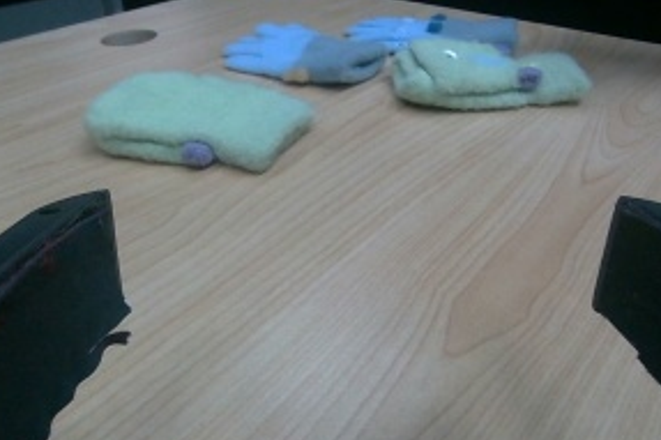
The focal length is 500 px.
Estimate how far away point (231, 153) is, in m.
0.247
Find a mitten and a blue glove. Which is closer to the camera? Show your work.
Mitten: at (176, 118), depth ≈ 25.8 cm
Blue glove: at (284, 51), depth ≈ 37.1 cm
Depths: 25.8 < 37.1
Answer: mitten
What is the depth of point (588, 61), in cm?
36.3
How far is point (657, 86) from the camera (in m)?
0.324
